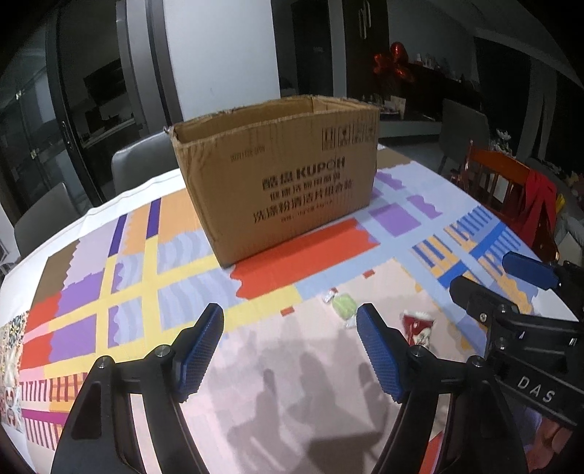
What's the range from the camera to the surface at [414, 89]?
around 196.9 centimetres
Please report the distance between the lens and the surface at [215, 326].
around 10.3 centimetres
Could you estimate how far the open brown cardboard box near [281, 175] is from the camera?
around 21.7 centimetres
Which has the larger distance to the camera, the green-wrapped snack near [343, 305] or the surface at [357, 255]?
the surface at [357, 255]
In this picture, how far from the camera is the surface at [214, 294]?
around 23.9 centimetres
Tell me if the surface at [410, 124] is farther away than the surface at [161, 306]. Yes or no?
yes
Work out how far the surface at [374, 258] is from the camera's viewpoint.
around 25.8 centimetres
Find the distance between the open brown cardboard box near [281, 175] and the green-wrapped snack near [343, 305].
around 14.2 centimetres
